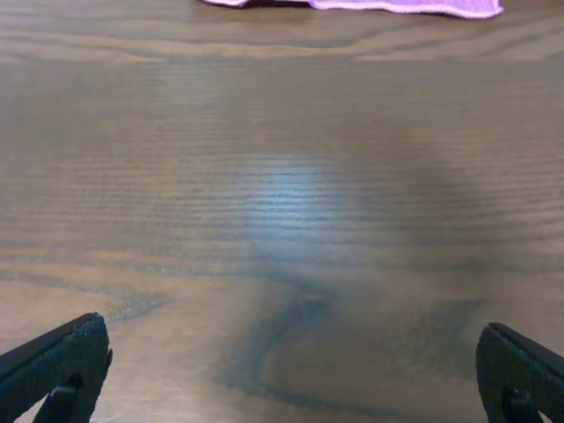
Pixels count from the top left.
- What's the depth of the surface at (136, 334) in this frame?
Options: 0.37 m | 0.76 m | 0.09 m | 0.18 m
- 0.18 m
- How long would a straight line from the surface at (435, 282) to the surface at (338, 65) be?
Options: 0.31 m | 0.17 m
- 0.17 m
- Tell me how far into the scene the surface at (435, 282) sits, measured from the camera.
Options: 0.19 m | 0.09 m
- 0.19 m
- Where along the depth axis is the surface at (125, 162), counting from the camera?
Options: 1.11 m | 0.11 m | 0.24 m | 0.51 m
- 0.24 m
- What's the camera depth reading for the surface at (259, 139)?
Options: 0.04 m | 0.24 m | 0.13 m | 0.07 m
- 0.24 m
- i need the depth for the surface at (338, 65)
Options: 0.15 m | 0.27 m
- 0.27 m
